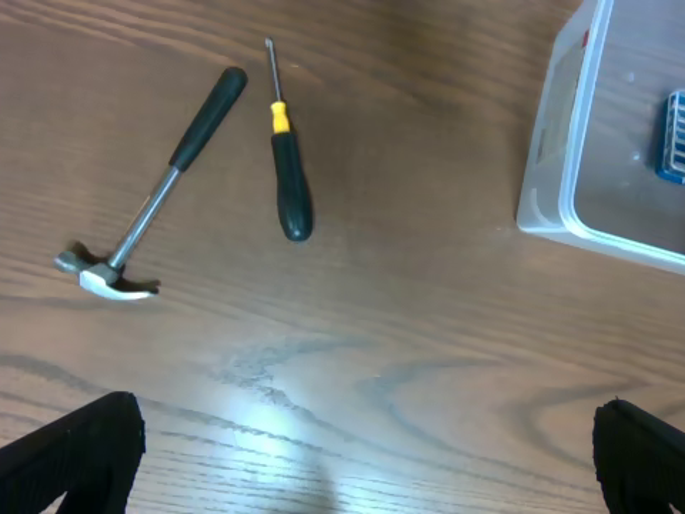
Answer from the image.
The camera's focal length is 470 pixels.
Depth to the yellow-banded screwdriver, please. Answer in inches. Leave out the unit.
12.9

